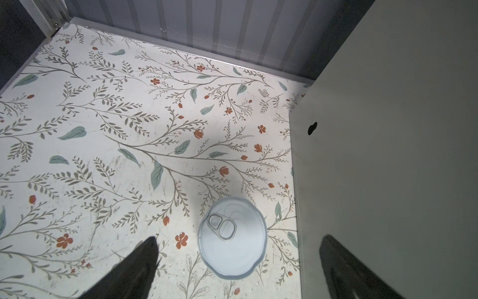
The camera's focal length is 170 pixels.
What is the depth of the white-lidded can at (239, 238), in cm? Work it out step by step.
Real size ≈ 7.3 cm
Endpoints: (198, 235), (266, 240)
Size in the image = √((266 - 198)² + (240 - 235)²) = 68 px
Depth = focal length · real size / size in the image = 170 · 7.3 / 68 = 18.2 cm
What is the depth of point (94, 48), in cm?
30.8
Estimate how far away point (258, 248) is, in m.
0.177
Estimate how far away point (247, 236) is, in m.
0.180
